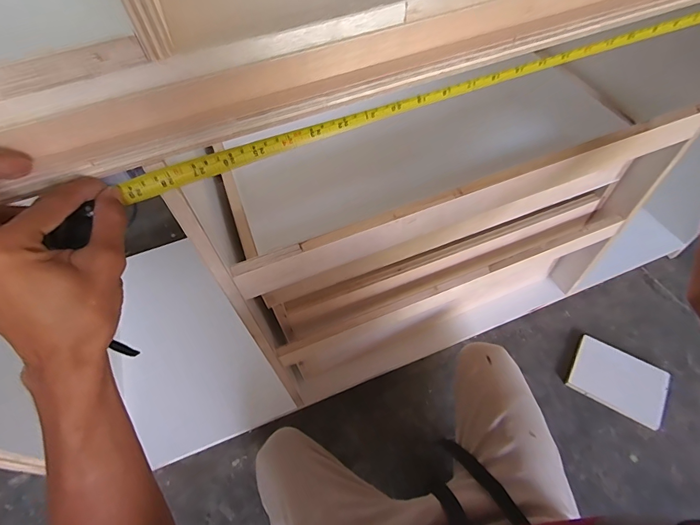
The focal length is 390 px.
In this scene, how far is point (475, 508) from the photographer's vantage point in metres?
0.555

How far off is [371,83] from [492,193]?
25.1 cm

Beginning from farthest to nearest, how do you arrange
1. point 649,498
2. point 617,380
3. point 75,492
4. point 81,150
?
1. point 617,380
2. point 649,498
3. point 81,150
4. point 75,492

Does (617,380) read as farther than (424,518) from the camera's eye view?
Yes

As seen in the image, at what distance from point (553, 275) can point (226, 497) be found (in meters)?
0.915

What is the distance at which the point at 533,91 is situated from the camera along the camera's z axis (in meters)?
0.724

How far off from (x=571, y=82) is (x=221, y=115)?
0.654 metres

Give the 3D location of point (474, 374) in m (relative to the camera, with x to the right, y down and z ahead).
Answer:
(0.232, 0.208, 0.728)

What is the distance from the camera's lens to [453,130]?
807mm

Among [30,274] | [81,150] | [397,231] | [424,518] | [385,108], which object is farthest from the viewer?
[424,518]

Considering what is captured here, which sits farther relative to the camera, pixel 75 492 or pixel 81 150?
pixel 81 150

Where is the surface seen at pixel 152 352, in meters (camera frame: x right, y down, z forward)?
(-0.417, 0.191, 0.827)

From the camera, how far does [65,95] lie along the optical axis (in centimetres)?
24.5

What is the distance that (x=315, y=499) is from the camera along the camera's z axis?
618mm

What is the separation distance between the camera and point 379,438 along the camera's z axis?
0.880 meters

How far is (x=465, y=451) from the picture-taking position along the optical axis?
0.644m

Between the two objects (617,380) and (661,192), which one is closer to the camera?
(617,380)

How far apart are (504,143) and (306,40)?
2.039ft

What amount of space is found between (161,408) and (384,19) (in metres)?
0.858

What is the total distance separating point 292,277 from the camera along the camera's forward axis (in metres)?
0.489

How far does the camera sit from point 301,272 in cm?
48.9

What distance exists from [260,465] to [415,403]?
0.371 metres

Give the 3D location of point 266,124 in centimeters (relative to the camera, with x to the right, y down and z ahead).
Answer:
(-6.6, -10.9, 30.9)
